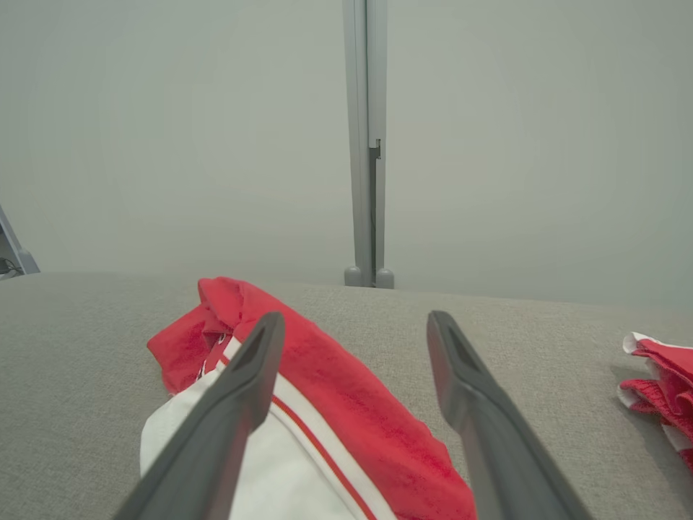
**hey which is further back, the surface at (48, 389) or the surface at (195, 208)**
the surface at (195, 208)

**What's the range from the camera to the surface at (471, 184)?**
66 cm

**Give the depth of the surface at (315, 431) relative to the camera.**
18 cm

